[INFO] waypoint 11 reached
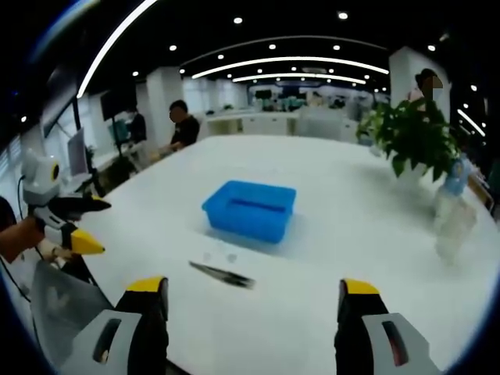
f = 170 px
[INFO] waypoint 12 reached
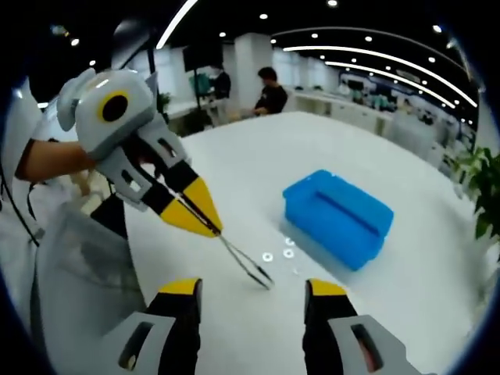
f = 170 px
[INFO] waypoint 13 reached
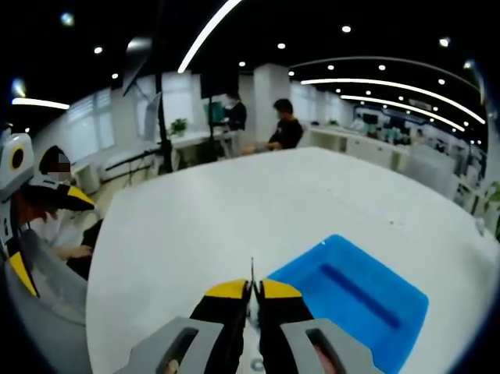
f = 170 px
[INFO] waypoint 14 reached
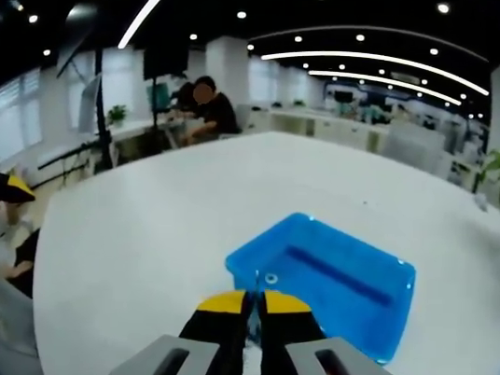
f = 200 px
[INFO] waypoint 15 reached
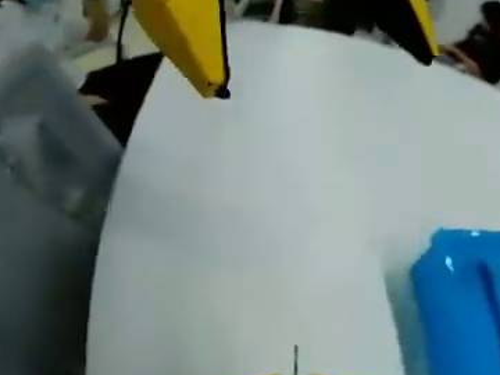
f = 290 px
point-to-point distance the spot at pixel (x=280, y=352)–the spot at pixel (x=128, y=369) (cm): 10.8
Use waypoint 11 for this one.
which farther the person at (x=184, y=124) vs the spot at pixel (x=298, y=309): person at (x=184, y=124)
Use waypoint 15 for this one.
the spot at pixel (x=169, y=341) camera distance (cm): 17.7
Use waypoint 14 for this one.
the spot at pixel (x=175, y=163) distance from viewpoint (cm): 60.1
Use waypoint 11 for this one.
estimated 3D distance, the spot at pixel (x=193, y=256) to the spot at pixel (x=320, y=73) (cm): 532.9
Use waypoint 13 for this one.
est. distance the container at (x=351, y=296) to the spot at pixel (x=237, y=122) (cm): 232.9
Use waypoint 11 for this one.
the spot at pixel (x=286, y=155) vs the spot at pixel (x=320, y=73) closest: spot at pixel (x=286, y=155)
